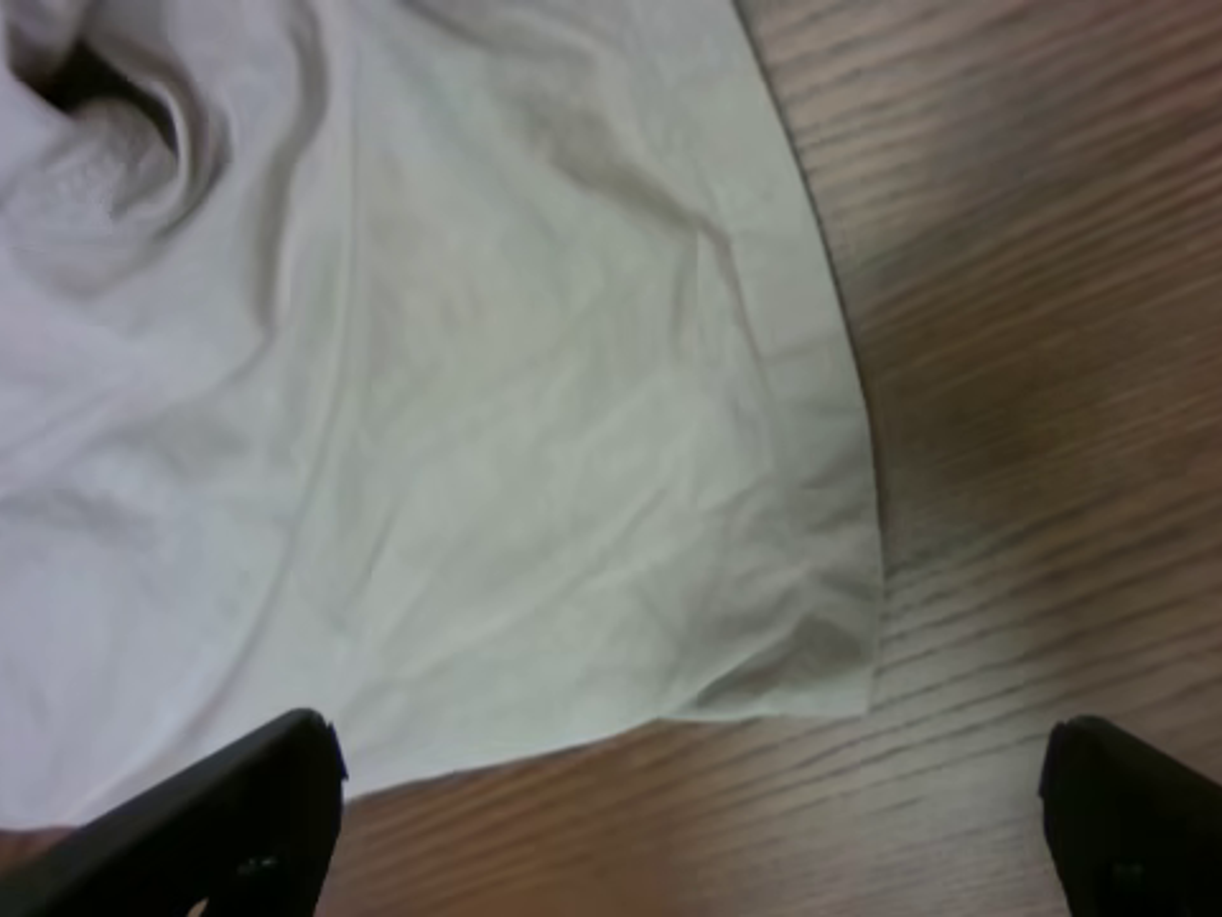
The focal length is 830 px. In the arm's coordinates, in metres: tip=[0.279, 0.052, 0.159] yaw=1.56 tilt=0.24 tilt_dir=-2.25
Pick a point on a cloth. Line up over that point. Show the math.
Cloth: at (378, 421)
Where the gripper would land: (794, 419)
Gap right in the image ≈ -0.144 m
Gap up in the image ≈ -0.010 m
Image right, in the arm's axes = (cos(yaw), sin(yaw)) = (cos(1.56), sin(1.56)) = (0.011, 1.000)
Image up, in the arm's axes = (-sin(yaw), cos(yaw)) = (-1.000, 0.011)
Move = gap right * image right + gap up * image up = -0.144 * (0.011, 1.000) + (-0.010) * (-1.000, 0.011) = (0.008, -0.144) m
Goal = tip + move = (0.279, 0.052) + (0.008, -0.144) = (0.287, -0.092) m
Length of the move = sqrt(0.008^2 + (-0.144)^2) = 0.144 m
Lined up before the move (within 0.02 m)? 0.144 >= 0.02, so no
